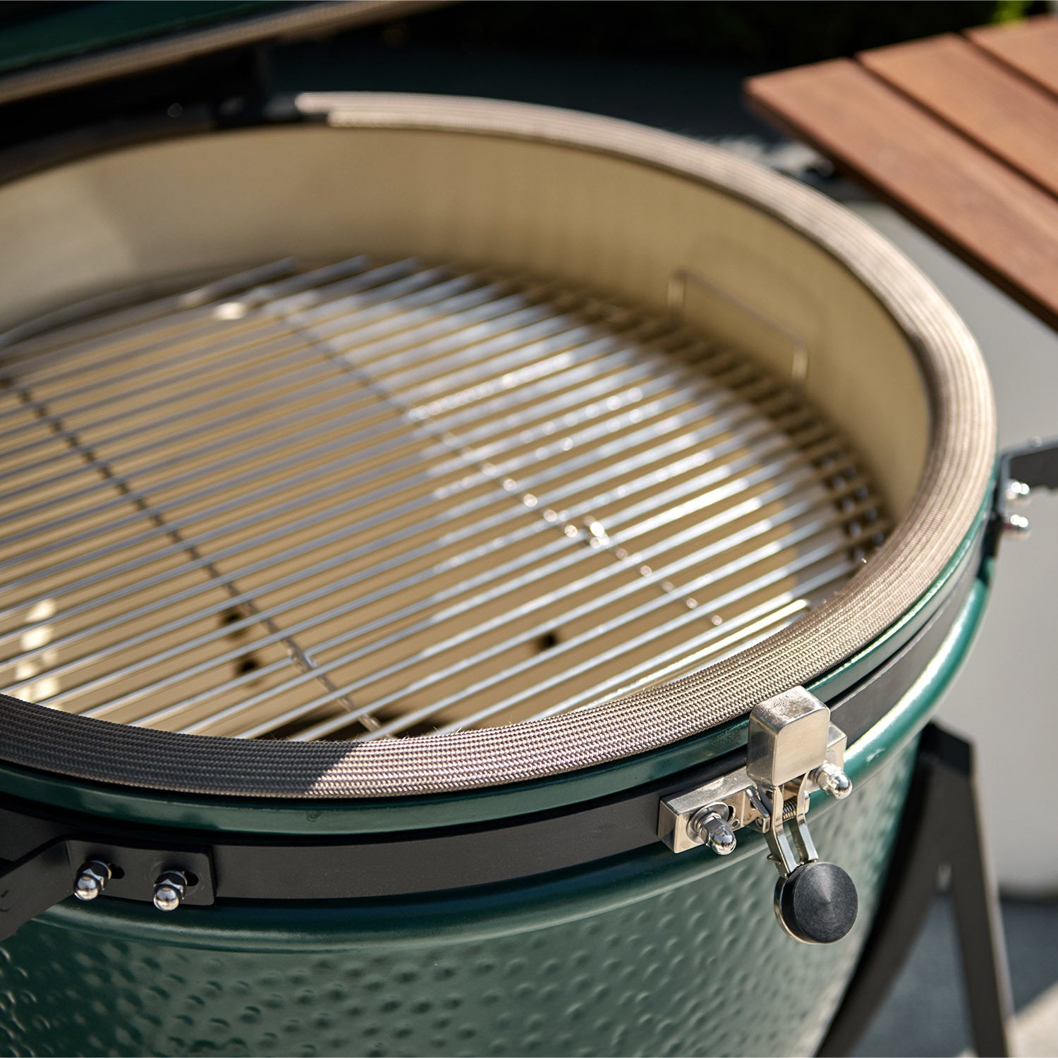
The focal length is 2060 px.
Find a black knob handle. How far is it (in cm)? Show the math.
Location: (817, 903)
Edge pixels: (779, 882), (854, 922)
Span in the image = sqrt((854 - 779)^2 + (922 - 882)^2) = 85 px
Actual span ≈ 3.0 cm
Distance from the camera = focal length * actual span / span in the image = 2060 * 3.0 / 85 = 72.7 cm
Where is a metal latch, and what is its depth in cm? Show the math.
Location: (776, 812)
Edge pixels: (757, 706), (806, 943)
Span in the image = sqrt((806 - 757)^2 + (943 - 706)^2) = 242 px
Actual span ≈ 8.8 cm
Distance from the camera = focal length * actual span / span in the image = 2060 * 8.8 / 242 = 74.9 cm
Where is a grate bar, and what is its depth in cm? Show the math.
Location: (288, 603)
Edge pixels: (15, 685), (707, 432)
Span in the image = sqrt((707 - 15)^2 + (685 - 432)^2) = 737 px
Actual span ≈ 34.7 cm
Distance from the camera = focal length * actual span / span in the image = 2060 * 34.7 / 737 = 97.0 cm
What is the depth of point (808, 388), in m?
1.122
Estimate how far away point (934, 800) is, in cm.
99.1
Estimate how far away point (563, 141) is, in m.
1.160
